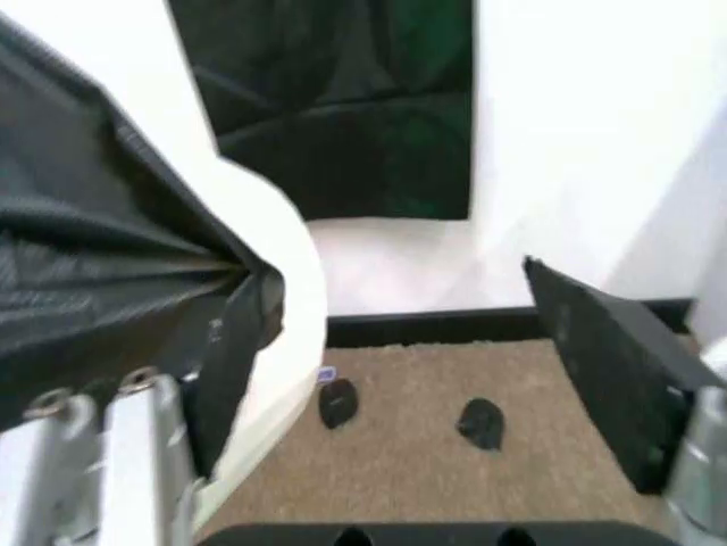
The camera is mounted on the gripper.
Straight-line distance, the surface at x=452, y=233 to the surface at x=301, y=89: 24.1 cm.
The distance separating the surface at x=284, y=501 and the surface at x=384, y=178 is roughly 34.6 cm.
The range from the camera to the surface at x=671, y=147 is 42.4 cm.
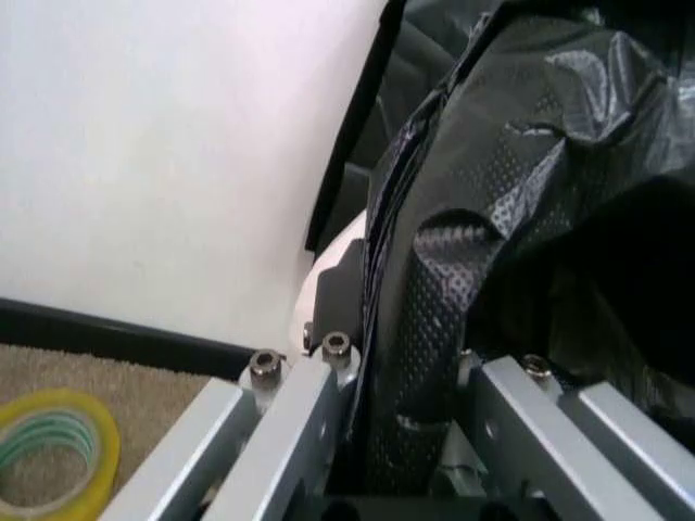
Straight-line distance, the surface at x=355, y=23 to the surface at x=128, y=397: 43.4 cm.
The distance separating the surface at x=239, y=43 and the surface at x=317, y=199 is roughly 15.7 cm.
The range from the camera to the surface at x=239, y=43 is 34.7 cm.
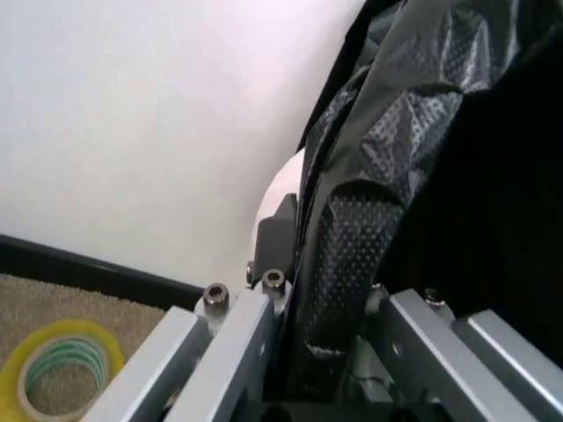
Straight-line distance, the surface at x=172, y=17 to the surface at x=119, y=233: 24.6 cm.
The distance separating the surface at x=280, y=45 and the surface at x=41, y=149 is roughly 31.3 cm.
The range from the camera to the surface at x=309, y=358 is 8.4 cm.
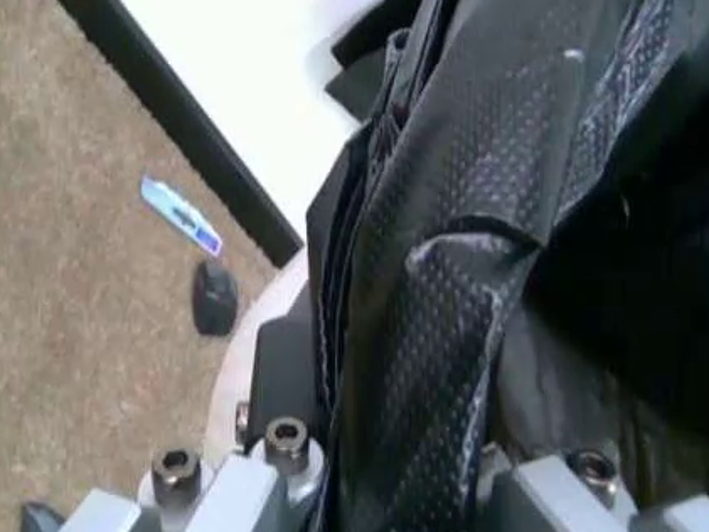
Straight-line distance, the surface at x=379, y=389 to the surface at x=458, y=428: 1.1 cm.
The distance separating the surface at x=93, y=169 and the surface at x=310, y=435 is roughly 45.4 cm.
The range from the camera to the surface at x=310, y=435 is 9.8 cm.
